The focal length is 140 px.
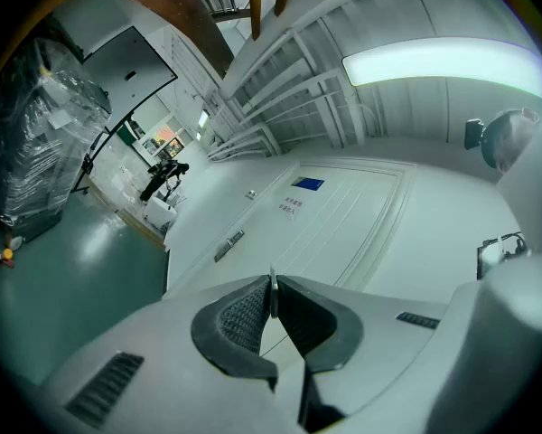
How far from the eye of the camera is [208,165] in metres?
5.36

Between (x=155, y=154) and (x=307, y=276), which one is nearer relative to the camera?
(x=307, y=276)

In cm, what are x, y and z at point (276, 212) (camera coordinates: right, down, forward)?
(4.6, -3.9, 106.2)

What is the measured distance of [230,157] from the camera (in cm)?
355.6

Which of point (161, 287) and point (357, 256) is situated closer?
point (357, 256)

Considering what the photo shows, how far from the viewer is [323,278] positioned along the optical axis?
572 mm

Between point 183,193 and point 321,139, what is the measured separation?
194.96 inches

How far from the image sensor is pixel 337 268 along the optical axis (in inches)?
22.29

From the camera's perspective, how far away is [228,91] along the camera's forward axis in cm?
154.2

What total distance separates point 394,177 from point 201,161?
6.24 meters

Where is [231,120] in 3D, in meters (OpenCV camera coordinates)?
(-0.859, -2.088, 2.516)

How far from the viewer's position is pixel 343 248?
0.61 meters

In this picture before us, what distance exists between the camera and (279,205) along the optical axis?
1099 mm

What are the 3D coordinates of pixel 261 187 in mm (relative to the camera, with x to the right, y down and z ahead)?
(-105, -325, 1480)

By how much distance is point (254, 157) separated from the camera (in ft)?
8.20

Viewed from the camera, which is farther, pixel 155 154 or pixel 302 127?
pixel 155 154

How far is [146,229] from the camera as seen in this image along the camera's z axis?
202.5cm

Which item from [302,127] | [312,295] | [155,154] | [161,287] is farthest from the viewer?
[155,154]

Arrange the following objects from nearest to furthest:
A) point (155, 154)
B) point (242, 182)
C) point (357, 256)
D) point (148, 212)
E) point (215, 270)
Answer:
point (357, 256), point (215, 270), point (242, 182), point (148, 212), point (155, 154)

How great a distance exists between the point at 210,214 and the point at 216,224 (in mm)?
406

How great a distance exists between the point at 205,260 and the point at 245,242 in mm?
470

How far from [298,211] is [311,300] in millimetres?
892

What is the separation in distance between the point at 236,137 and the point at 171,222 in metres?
2.56
